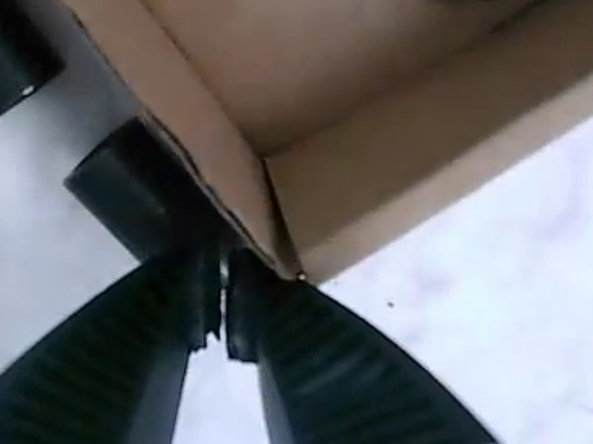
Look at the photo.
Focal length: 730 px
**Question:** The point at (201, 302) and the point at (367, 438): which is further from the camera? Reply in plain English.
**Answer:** The point at (201, 302), it's more distant.

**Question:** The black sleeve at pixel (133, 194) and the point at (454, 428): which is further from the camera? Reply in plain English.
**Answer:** The black sleeve at pixel (133, 194), it's more distant.

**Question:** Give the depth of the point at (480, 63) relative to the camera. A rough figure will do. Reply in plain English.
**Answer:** Roughly 137 millimetres from the viewpoint.

